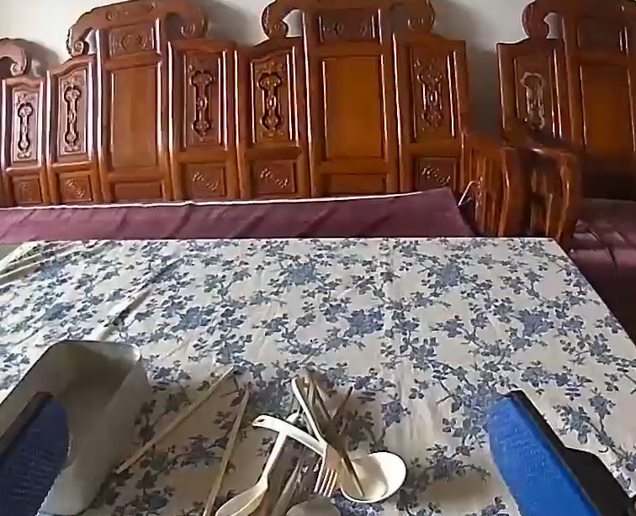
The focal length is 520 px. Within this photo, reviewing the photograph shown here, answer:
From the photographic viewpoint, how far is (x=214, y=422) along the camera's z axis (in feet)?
1.652

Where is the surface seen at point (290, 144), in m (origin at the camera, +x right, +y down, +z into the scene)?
(-0.081, -0.345, 1.546)

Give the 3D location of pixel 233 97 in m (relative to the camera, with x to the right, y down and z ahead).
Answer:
(-0.258, -0.500, 1.540)

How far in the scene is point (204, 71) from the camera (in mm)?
1536

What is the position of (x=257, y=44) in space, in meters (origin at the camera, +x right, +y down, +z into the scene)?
(-0.182, -0.661, 1.506)

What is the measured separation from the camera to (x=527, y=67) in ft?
4.659

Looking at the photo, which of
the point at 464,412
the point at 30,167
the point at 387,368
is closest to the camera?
the point at 464,412

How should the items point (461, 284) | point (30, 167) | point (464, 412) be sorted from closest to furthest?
point (464, 412) < point (461, 284) < point (30, 167)

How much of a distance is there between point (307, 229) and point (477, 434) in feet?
2.867

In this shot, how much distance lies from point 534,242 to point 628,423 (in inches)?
19.30

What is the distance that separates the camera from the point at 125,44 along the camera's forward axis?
153.8 centimetres

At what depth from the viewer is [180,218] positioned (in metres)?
1.426

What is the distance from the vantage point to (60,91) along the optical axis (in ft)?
5.249

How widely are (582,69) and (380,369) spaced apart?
4.315 ft

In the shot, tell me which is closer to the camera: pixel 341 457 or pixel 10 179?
pixel 341 457

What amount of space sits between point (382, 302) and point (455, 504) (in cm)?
36.3

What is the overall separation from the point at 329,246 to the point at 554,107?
3.230ft

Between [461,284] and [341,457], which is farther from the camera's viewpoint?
[461,284]

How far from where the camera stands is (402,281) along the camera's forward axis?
0.776 meters

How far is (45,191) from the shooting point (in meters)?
1.664

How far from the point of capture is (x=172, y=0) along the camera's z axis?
1.478 metres

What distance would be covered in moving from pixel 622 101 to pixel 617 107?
1.04 inches

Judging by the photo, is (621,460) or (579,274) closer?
(621,460)
